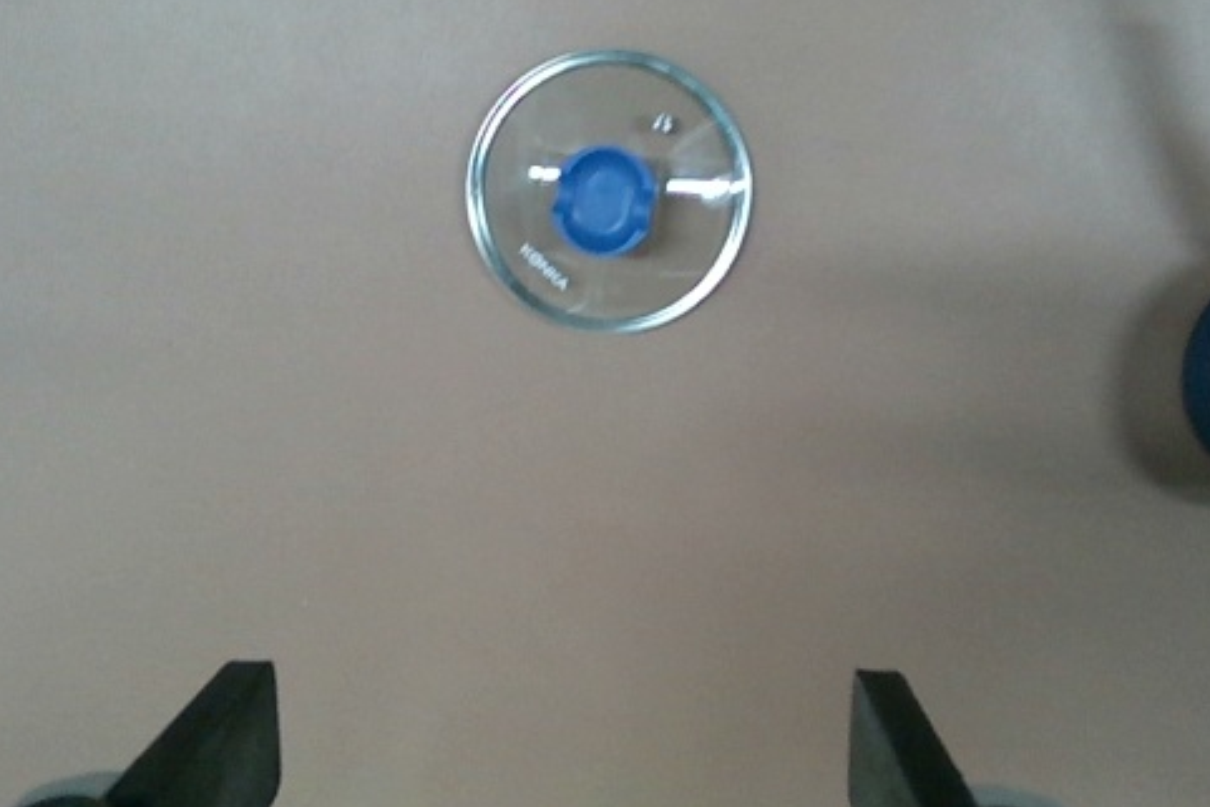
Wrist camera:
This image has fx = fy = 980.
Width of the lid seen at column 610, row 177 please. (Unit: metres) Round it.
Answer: 0.17 metres.
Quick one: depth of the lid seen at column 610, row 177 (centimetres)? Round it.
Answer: 54 centimetres.
